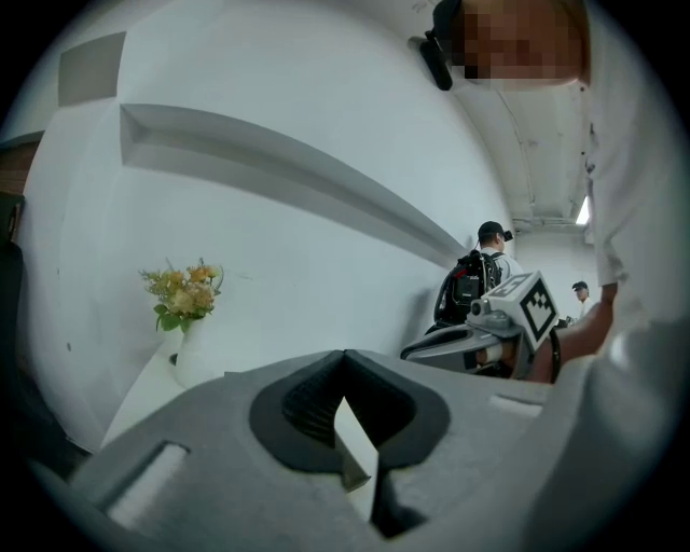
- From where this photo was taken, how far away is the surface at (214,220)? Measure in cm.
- 43.5 cm
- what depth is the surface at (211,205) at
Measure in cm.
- 42.3 cm
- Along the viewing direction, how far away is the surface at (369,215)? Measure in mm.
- 742 mm
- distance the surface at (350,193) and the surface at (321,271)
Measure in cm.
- 36.6 cm
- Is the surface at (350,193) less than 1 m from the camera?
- Yes
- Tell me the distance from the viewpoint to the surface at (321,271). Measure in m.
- 0.658 m
